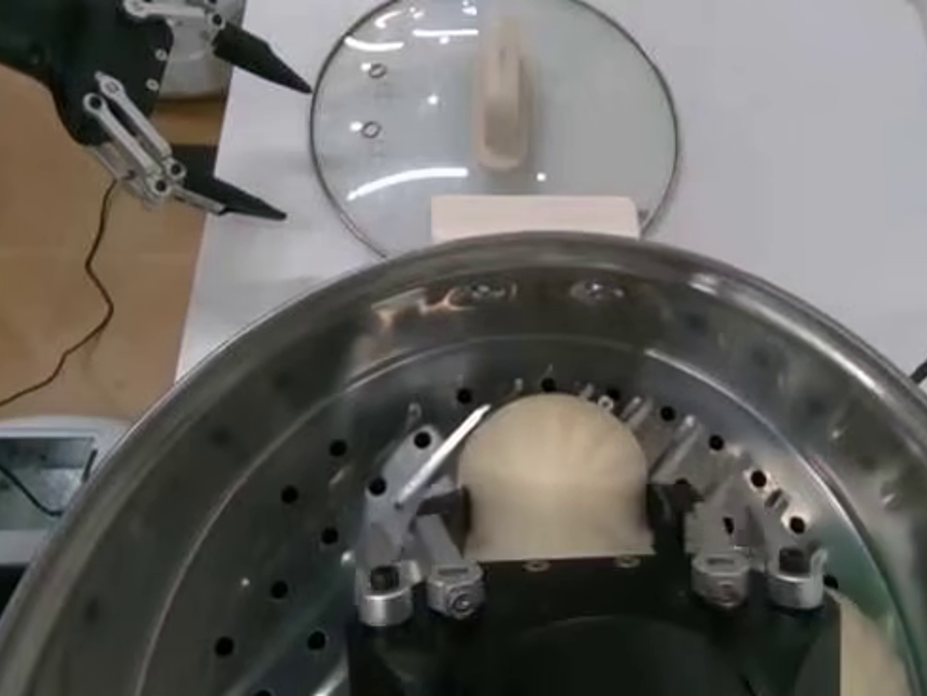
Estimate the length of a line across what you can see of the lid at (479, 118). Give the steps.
True span ≈ 26.4 cm
Opposite edges: (313, 137), (668, 97)
Span in pixels = √((668 - 313)² + (137 - 97)²) = 357 px
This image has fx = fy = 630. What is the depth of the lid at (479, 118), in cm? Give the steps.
Depth = focal length · true span / span in pixels = 630 · 26.4 / 357 = 46.6 cm
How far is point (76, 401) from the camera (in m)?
1.08
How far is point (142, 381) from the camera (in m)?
1.10
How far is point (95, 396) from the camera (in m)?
1.08
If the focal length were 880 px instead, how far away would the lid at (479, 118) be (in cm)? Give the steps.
Depth = focal length · true span / span in pixels = 880 · 26.4 / 357 = 65.1 cm
